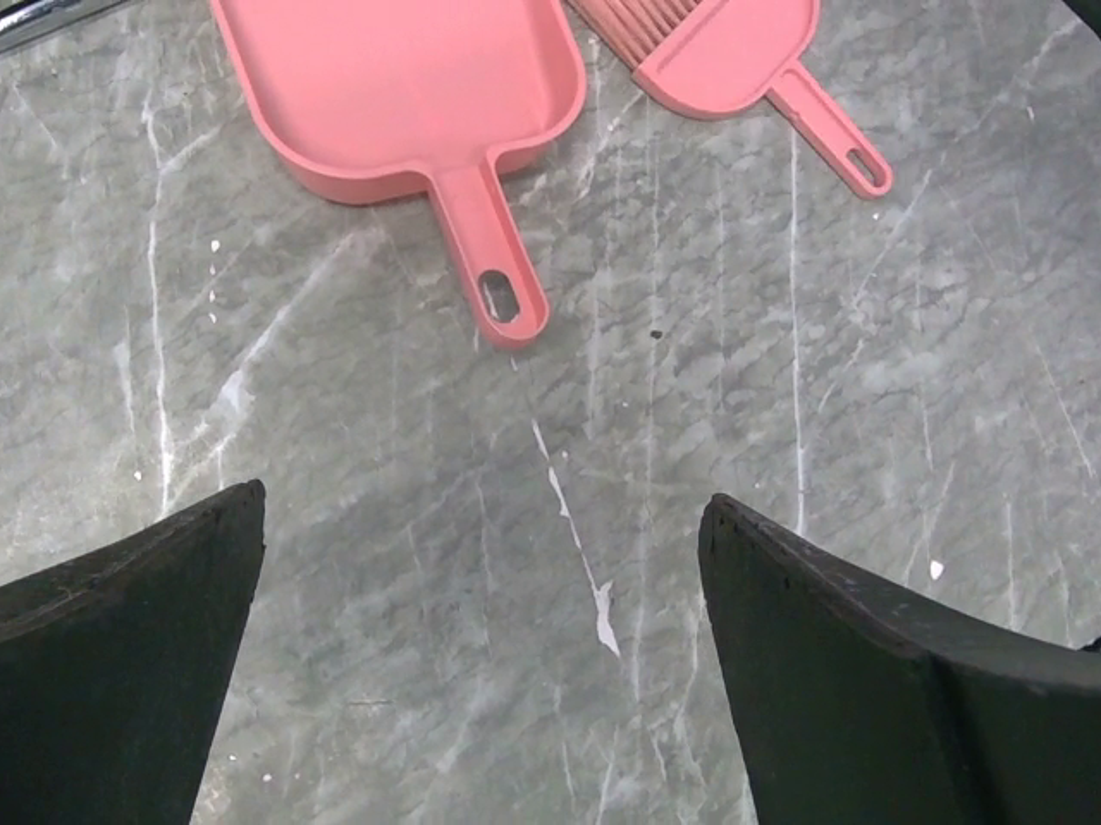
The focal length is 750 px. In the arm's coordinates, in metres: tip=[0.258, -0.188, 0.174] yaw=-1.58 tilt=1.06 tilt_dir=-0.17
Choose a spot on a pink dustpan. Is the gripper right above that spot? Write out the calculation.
Pink dustpan: pixel (413, 95)
Spot straight below the gripper: (388, 516)
Error right in the picture: about 0.003 m
Error up in the picture: about 0.181 m
Picture right, in the arm's axes = (cos(yaw), sin(yaw)) = (cos(-1.58), sin(-1.58)) = (-0.009, -1.000)
Picture up, in the arm's axes = (-sin(yaw), cos(yaw)) = (1.000, -0.009)
Move = error right * picture right + error up * picture up = 0.003 * (-0.009, -1.000) + 0.181 * (1.000, -0.009) = (0.181, -0.005) m
New position = tip + move = (0.258, -0.188) + (0.181, -0.005) = (0.439, -0.193) m
Distance to move = sqrt(0.181^2 + (-0.005)^2) = 0.181 m
Lined up (within 0.02 m)? 0.181 >= 0.02, so no
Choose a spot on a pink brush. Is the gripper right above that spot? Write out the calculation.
Pink brush: pixel (707, 50)
Spot straight below the gripper: (388, 516)
Error right in the picture: about 0.143 m
Error up in the picture: about 0.225 m
Picture right, in the arm's axes = (cos(yaw), sin(yaw)) = (cos(-1.58), sin(-1.58)) = (-0.009, -1.000)
Picture up, in the arm's axes = (-sin(yaw), cos(yaw)) = (1.000, -0.009)
Move = error right * picture right + error up * picture up = 0.143 * (-0.009, -1.000) + 0.225 * (1.000, -0.009) = (0.224, -0.145) m
New position = tip + move = (0.258, -0.188) + (0.224, -0.145) = (0.482, -0.333) m
Distance to move = sqrt(0.224^2 + (-0.145)^2) = 0.267 m
Lined up (within 0.02 m)? 0.267 >= 0.02, so no
